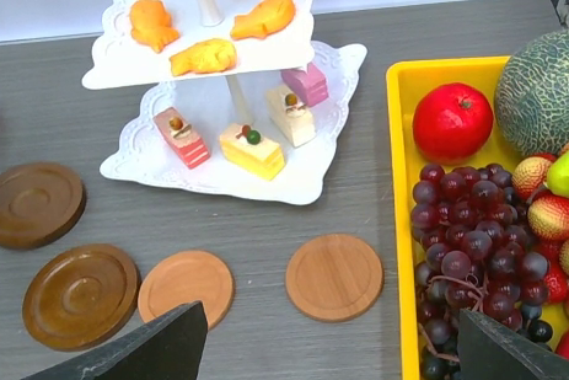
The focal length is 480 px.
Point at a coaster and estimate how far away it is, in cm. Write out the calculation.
Pixel: (333, 272)
Endpoints: (286, 277), (382, 277)
Size in the image = 382 - 286 = 96 px
True size ≈ 8.7 cm
Depth = focal length · true size / size in the image = 480 · 8.7 / 96 = 43.5 cm
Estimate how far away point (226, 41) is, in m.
0.398
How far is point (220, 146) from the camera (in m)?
0.535
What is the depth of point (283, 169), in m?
0.511
